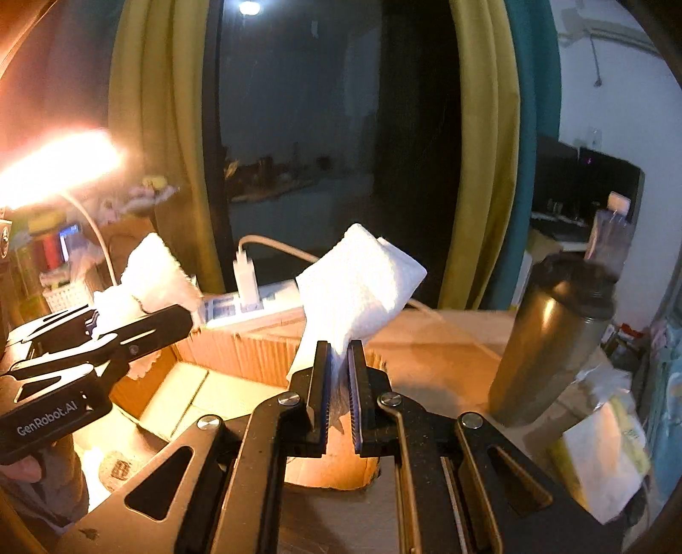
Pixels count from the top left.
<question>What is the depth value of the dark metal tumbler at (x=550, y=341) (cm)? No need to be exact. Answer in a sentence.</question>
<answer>The dark metal tumbler at (x=550, y=341) has a depth from the camera of 15cm.</answer>
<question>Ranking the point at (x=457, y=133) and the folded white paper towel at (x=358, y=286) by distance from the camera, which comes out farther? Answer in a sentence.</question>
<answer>In this photo, of the point at (x=457, y=133) and the folded white paper towel at (x=358, y=286), the more distant one is the point at (x=457, y=133).</answer>
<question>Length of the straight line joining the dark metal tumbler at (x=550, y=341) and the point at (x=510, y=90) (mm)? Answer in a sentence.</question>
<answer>The dark metal tumbler at (x=550, y=341) and the point at (x=510, y=90) sit about 761mm from each other.</answer>
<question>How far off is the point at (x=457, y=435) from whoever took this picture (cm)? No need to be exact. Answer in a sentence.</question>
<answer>The point at (x=457, y=435) has a depth from the camera of 6cm.</answer>
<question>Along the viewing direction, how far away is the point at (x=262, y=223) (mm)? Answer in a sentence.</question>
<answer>From where the picture was taken, the point at (x=262, y=223) is about 680mm away.</answer>
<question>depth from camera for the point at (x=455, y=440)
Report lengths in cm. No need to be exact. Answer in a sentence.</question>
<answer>The point at (x=455, y=440) is at a depth of 6cm.</answer>
